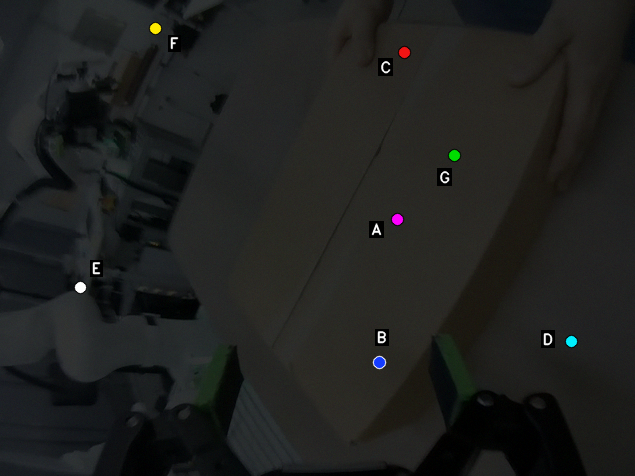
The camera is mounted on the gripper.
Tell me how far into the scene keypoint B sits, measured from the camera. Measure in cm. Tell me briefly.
From the lens, keypoint B is about 26.2 centimetres away.
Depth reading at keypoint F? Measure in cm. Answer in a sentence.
The distance from the camera to keypoint F is 432.5 centimetres.
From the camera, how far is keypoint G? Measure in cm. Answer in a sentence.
Along the camera's viewing axis, keypoint G is 24.7 centimetres out.
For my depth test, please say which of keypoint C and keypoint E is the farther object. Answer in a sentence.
Between keypoint C and keypoint E, the greater distance from the camera belongs to keypoint E.
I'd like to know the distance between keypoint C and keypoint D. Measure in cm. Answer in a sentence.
The straight-line distance between keypoint C and keypoint D is 29.7 centimetres.
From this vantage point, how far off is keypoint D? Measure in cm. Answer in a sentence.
The distance from the camera to keypoint D is 24.4 centimetres.
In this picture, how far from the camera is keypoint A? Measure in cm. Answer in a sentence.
The distance from the camera to keypoint A comes out to 27.4 centimetres.
